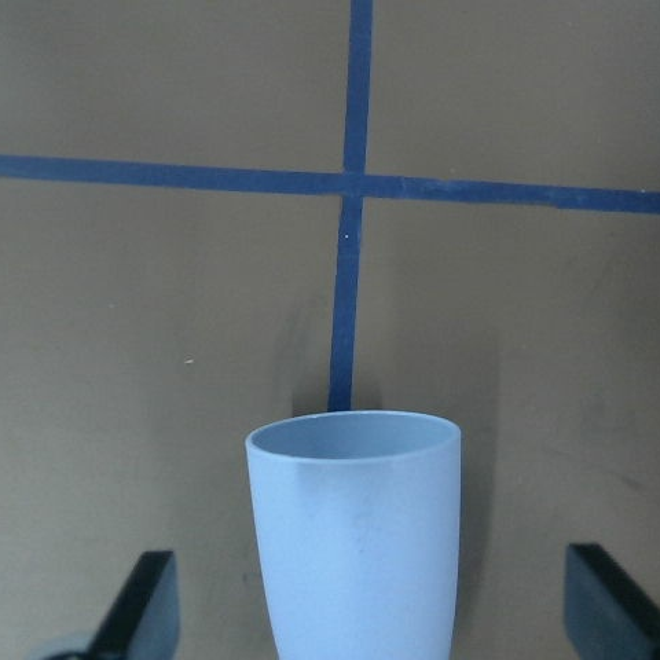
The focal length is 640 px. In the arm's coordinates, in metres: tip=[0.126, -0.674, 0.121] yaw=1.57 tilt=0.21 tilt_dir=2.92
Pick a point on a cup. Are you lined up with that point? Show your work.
Cup: pixel (356, 536)
Going straight down, the gripper lands at: (352, 527)
Error right in the picture ≈ 0.002 m
Error up in the picture ≈ -0.003 m
Picture right, in the arm's axes = (cos(yaw), sin(yaw)) = (cos(1.57), sin(1.57)) = (0.001, 1.000)
Picture up, in the arm's axes = (-sin(yaw), cos(yaw)) = (-1.000, 0.001)
Move = error right × picture right + error up × picture up = 0.002 × (0.001, 1.000) + (-0.003) × (-1.000, 0.001) = (0.003, 0.002) m
New position = tip + move = (0.126, -0.674) + (0.003, 0.002) = (0.129, -0.672) m
Length of the move = √(0.003² + 0.002²) = 0.004 m
Lined up (within 0.02 m)? 0.004 < 0.02, so yes
